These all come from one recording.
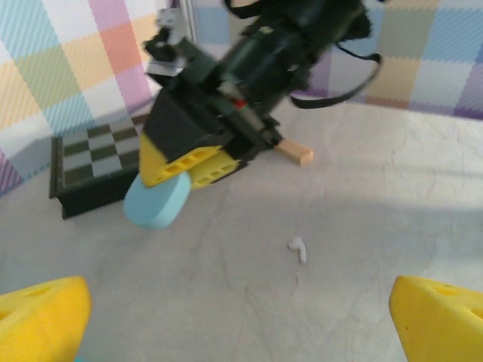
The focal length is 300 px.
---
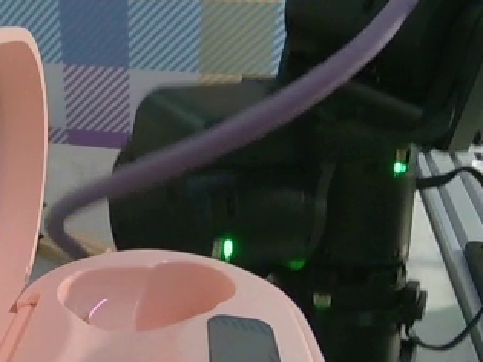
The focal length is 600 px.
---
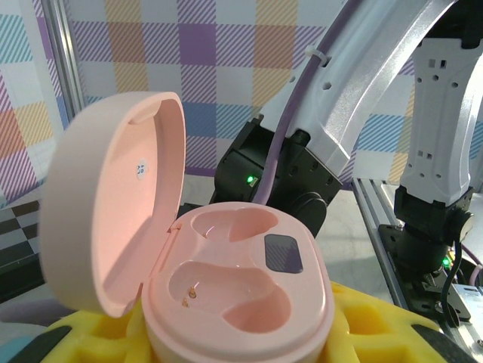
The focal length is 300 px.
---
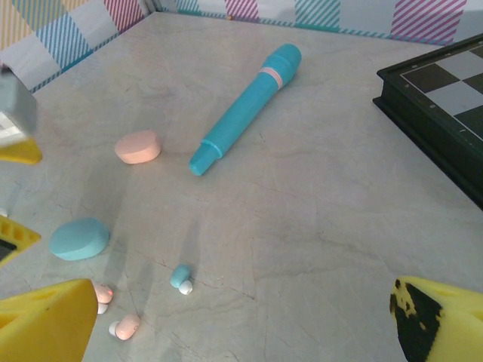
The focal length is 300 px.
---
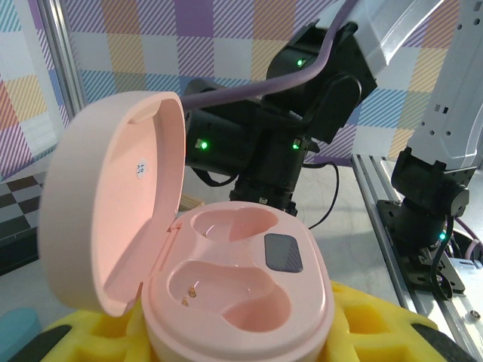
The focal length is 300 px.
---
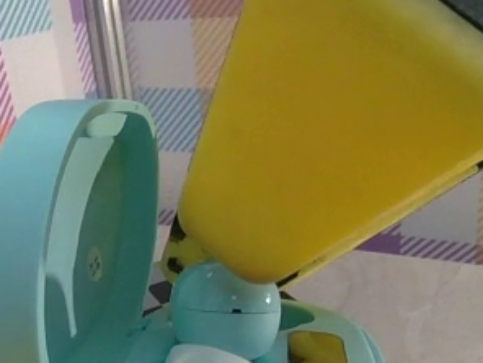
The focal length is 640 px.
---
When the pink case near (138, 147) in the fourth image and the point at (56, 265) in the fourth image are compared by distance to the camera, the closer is the point at (56, 265) in the fourth image.
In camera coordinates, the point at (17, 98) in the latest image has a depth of seventy-four centimetres.
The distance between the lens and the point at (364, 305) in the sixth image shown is sixty-one centimetres.
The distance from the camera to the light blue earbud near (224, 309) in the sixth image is nine centimetres.
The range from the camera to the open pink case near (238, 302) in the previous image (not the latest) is seven centimetres.
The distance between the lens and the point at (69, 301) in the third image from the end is eight centimetres.
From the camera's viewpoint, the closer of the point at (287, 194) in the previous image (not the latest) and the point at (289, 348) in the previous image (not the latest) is the point at (289, 348) in the previous image (not the latest).
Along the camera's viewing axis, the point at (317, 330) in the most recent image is ten centimetres out.
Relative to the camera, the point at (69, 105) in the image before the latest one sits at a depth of seventy-eight centimetres.
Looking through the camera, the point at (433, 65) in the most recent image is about six centimetres away.
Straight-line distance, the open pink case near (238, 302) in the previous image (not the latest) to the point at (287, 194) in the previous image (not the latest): twenty centimetres.
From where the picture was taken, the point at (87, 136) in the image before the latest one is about six centimetres away.
